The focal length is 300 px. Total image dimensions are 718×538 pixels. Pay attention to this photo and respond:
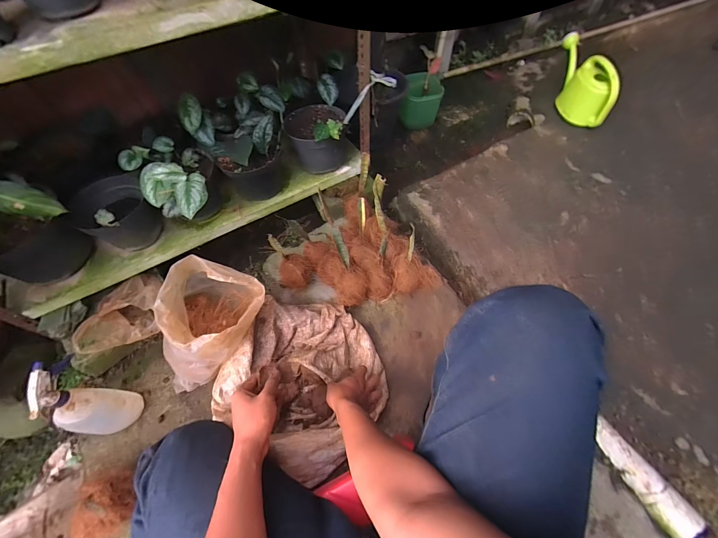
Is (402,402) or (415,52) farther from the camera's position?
(415,52)

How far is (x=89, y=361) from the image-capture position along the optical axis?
0.739 metres

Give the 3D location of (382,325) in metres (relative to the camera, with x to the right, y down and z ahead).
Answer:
(0.065, 0.155, 0.834)

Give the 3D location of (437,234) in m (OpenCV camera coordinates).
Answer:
(0.261, -0.113, 1.009)

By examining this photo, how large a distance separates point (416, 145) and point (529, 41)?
92.3cm

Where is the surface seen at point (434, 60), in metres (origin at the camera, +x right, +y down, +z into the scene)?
(0.296, -0.820, 1.189)

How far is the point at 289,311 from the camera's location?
0.768 metres

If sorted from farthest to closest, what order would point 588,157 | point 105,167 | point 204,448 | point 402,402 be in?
point 588,157
point 105,167
point 402,402
point 204,448

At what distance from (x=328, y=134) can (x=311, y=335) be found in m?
0.510

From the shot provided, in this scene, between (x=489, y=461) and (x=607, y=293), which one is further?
(x=607, y=293)

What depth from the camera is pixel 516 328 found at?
0.995ft

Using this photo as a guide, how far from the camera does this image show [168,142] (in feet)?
2.385

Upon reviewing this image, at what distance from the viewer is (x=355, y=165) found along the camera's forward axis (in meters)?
0.943

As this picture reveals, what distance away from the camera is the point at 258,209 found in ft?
2.868

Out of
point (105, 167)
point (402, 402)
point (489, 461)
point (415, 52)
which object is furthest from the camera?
point (415, 52)

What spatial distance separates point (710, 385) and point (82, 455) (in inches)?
56.87

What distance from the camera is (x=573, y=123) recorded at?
47.48 inches

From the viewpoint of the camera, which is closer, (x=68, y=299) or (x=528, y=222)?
(x=68, y=299)

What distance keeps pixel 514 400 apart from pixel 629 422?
0.700m

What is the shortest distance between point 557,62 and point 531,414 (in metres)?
1.824

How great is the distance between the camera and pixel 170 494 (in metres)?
0.465

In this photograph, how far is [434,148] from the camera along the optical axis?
131.0 cm

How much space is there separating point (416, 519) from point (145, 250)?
0.843 meters
